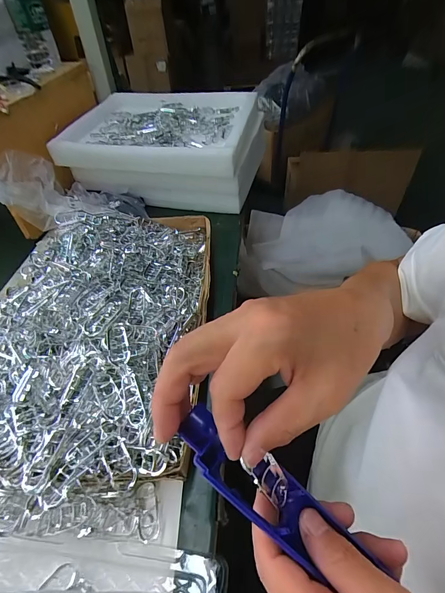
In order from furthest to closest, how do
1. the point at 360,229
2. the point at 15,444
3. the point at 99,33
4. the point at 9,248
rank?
the point at 360,229 → the point at 99,33 → the point at 9,248 → the point at 15,444

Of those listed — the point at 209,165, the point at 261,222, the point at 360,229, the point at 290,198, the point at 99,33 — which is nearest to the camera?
the point at 209,165

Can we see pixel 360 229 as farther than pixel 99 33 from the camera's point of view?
Yes

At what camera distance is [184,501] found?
30.8cm

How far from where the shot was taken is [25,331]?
36.5cm

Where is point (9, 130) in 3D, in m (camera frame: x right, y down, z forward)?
(-0.346, -0.269, 0.512)

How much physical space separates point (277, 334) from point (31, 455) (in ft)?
0.885

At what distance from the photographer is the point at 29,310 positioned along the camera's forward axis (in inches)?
15.10

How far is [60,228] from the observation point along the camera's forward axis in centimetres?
52.0

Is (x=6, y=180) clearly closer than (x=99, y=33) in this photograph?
Yes

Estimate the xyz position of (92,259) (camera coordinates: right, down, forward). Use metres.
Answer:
(-0.181, -0.051, 0.439)

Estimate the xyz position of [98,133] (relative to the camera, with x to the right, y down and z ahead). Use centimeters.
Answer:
(-25.7, -34.0, 65.7)

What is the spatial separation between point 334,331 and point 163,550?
0.834ft

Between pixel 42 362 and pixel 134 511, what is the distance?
18.1cm

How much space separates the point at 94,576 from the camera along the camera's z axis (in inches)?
10.64

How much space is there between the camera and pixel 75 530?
0.895 ft

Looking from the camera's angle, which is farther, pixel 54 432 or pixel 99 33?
pixel 99 33

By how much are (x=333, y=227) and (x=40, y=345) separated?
922 mm

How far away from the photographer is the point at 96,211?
1.834ft

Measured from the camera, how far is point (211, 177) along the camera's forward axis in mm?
566

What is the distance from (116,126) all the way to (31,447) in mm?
624

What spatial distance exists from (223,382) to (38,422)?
235mm

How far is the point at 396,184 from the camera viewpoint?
56.58 inches
